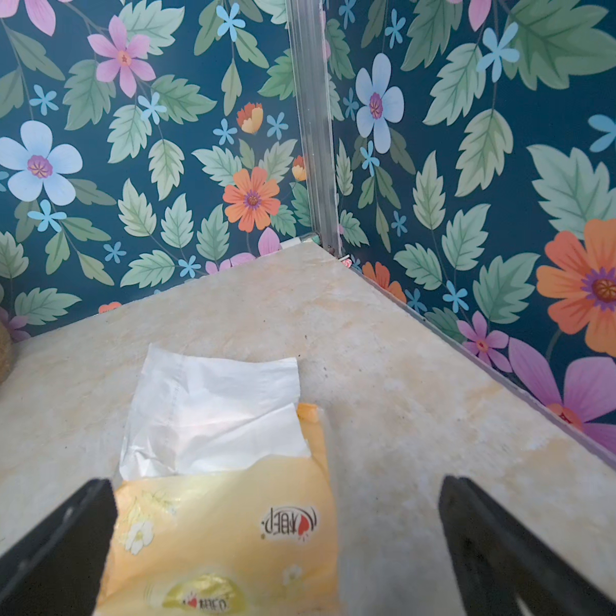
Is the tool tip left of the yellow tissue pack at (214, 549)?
No
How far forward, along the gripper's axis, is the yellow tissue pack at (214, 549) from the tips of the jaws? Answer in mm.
29mm
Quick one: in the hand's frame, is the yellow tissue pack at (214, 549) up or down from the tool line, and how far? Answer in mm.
70mm down
